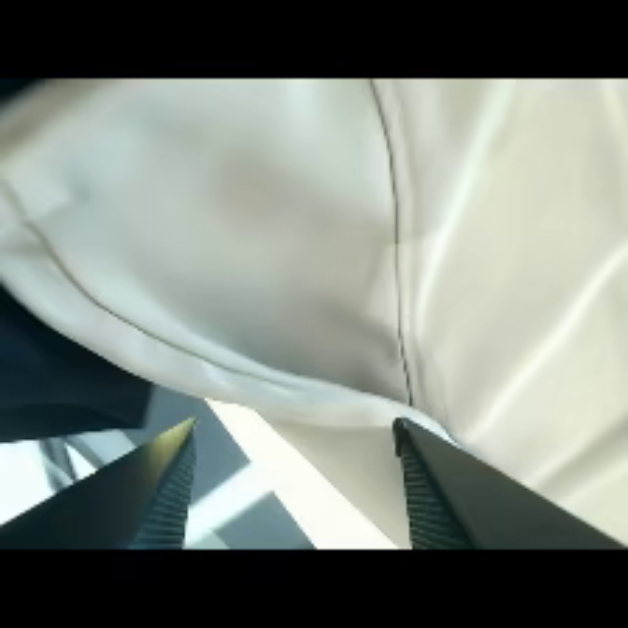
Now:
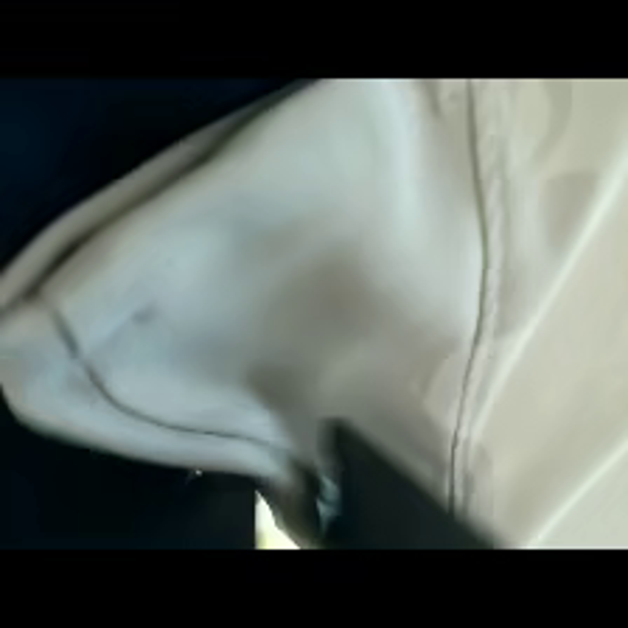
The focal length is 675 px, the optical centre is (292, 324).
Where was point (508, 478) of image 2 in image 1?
[457, 352]
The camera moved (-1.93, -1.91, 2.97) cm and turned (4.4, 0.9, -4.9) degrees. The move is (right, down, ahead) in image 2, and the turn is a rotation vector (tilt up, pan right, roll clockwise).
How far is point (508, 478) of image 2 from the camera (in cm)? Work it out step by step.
In image 1: (457, 352)
Lens distortion: small
With the camera's turn undone = (457, 352) rotated by (-4.4, -0.9, 4.9) degrees = (442, 418)
Parallax in x = 442 - 508 = -66 px
Pixels from centre = 442 - 292 = 150 px
Depth = (focal length × move right - pixels from centre × move ahead) / parallax = (675 × (-1.93) - 150 × 2.97) / (-66) = (-1302.75 - 445.5) / (-66) = -1748.25 / (-66) = 26.5 cm
